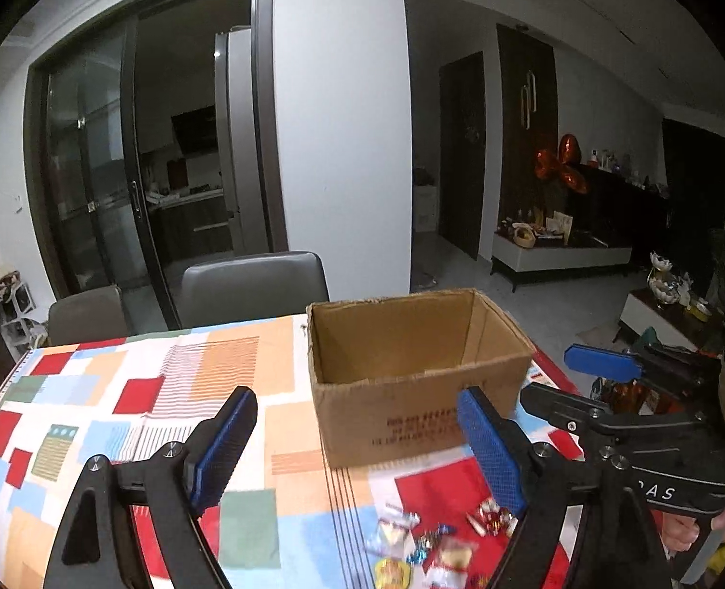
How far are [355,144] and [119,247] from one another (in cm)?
134.8

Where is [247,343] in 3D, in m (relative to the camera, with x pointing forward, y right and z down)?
(0.550, -0.228, 0.095)

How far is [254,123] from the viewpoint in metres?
1.092

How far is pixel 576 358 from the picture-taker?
16.0cm

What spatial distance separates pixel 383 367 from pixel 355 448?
0.154 meters

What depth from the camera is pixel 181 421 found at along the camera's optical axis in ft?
1.208

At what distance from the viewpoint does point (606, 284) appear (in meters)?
2.320

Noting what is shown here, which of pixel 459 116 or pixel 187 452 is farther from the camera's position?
pixel 459 116

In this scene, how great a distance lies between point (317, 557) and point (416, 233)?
140.91 inches

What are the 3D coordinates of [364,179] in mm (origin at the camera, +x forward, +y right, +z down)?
(1268, 12, -517)

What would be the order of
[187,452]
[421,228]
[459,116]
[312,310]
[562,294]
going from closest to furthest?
[187,452], [312,310], [562,294], [459,116], [421,228]

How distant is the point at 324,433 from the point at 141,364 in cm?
47.4

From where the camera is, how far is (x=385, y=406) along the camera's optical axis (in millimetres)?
262

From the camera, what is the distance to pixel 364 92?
107.6 centimetres

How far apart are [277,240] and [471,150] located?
7.390 feet

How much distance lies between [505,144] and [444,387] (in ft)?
8.092

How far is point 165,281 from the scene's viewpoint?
4.568 ft

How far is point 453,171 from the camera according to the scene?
2.958m

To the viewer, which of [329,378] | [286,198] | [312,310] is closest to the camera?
[312,310]

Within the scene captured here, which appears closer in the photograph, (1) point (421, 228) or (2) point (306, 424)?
(2) point (306, 424)

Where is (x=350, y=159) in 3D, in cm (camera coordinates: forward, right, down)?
(121.3, -5.1, -59.3)

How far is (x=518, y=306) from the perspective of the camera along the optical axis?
2.037 meters

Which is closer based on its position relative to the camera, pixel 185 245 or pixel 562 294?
pixel 562 294
